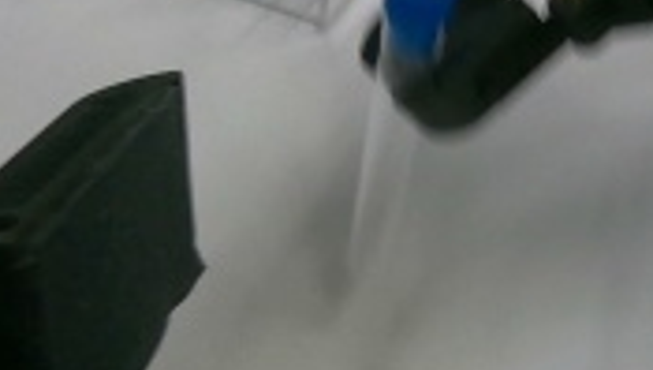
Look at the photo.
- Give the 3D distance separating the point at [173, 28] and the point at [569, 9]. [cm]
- around 24.0 cm
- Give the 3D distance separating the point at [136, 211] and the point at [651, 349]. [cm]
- around 24.1 cm
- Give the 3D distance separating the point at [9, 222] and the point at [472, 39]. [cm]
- around 13.7 cm
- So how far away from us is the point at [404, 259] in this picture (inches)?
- around 11.8 in
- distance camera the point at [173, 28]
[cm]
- around 38.2 cm
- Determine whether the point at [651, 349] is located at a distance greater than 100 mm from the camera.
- yes
